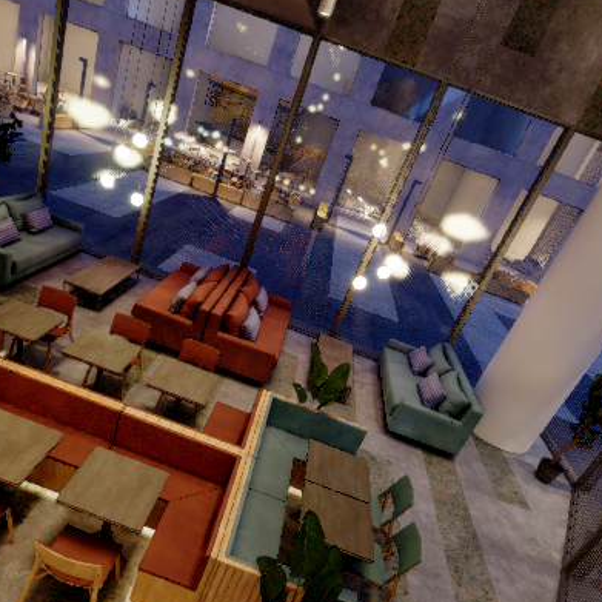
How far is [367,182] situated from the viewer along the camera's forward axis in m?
32.8

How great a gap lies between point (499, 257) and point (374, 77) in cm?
1751

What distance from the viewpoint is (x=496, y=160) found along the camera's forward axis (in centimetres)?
2431

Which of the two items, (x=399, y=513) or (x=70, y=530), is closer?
(x=70, y=530)

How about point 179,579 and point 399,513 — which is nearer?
point 179,579

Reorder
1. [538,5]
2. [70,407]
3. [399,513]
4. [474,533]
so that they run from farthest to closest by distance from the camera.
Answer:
[538,5] > [474,533] > [399,513] > [70,407]

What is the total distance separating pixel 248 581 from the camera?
3240mm

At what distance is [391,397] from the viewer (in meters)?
7.28

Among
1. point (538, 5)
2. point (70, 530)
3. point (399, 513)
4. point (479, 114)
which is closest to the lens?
point (70, 530)

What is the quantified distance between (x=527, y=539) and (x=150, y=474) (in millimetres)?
4868

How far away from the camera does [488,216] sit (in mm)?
25086

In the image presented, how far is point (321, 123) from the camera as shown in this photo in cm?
3192

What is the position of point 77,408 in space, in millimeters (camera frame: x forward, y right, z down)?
(4227, -2037, 987)

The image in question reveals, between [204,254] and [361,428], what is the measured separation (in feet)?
27.7

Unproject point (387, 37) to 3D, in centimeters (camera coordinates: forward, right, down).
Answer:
(777, 120, -376)

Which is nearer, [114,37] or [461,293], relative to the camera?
[461,293]

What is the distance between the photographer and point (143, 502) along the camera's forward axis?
3436mm

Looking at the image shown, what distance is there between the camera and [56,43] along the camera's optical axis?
26.5 ft

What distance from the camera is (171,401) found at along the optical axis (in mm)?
5964

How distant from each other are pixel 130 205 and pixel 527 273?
21.5 metres

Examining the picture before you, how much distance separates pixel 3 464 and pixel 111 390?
96.6 inches

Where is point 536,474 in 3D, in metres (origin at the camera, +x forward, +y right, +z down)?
(7.58, 3.52, 2.67)

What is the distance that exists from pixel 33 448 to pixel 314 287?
10477mm
